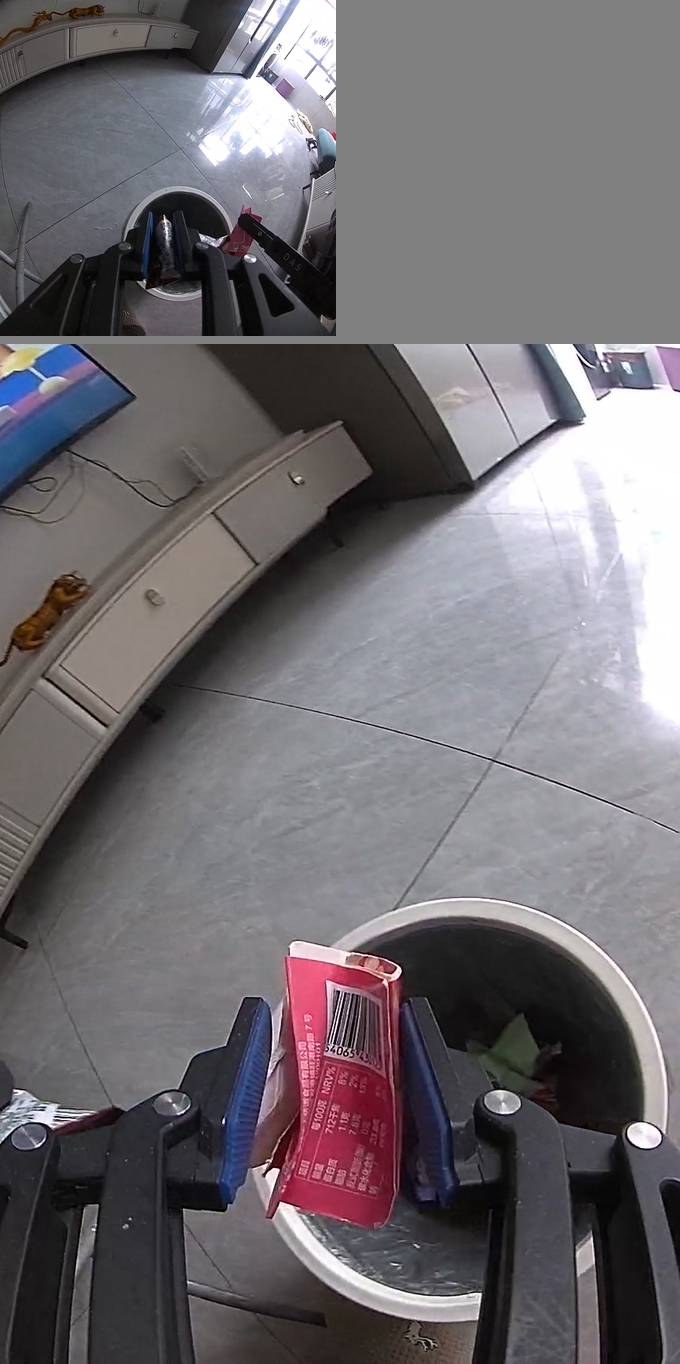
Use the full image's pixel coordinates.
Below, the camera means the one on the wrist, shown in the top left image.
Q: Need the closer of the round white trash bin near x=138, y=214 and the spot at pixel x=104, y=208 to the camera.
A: The round white trash bin near x=138, y=214 is in front.
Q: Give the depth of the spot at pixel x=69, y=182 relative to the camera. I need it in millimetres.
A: The depth is 517 millimetres.
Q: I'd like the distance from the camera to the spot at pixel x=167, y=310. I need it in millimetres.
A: Looks like 396 millimetres.
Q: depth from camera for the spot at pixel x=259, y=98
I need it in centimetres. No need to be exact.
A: That's 160 centimetres.
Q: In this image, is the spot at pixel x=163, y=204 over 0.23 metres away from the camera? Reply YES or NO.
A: YES.
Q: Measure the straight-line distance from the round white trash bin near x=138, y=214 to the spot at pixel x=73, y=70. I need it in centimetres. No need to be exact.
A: I get 117 centimetres.
